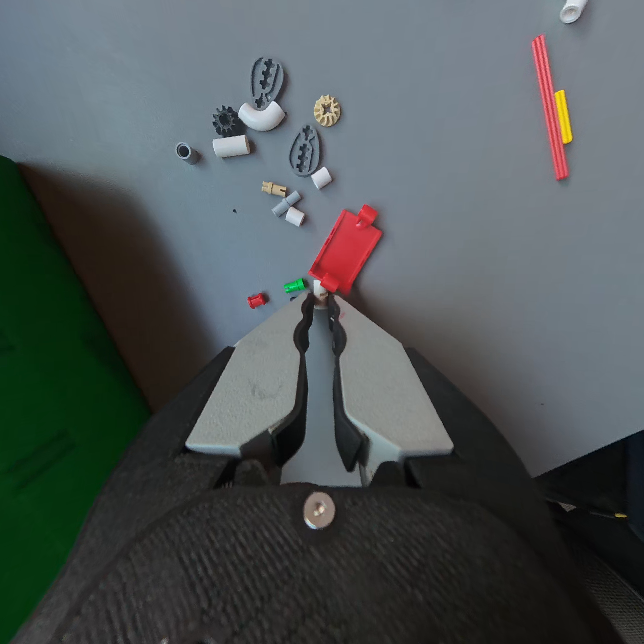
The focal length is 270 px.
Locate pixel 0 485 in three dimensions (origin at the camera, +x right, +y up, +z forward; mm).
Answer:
(-105, -53, 88)

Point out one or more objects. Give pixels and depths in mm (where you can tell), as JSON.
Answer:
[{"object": "small white peg", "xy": [318, 292]}, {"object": "red plate", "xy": [346, 251], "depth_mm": 145}, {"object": "grey table", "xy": [453, 244], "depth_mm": 148}]

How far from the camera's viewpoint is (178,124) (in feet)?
0.443

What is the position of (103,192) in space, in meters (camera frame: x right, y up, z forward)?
(-0.115, 0.068, 0.142)

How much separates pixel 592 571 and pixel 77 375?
15.54 inches

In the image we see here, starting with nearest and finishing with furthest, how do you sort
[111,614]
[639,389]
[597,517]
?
[111,614] → [639,389] → [597,517]

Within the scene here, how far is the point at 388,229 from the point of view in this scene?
0.146 m

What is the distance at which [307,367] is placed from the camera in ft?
0.541

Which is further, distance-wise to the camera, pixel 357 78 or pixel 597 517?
pixel 597 517

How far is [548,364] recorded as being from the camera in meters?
0.163

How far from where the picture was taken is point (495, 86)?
13.0 centimetres

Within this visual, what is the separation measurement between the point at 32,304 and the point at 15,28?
13.0 cm

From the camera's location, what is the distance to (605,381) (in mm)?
165

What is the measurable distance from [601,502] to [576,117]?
16.36 inches

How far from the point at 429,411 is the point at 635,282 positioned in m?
0.173

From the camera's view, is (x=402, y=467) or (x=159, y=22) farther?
(x=159, y=22)

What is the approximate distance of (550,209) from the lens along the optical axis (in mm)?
143

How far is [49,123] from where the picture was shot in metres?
0.135
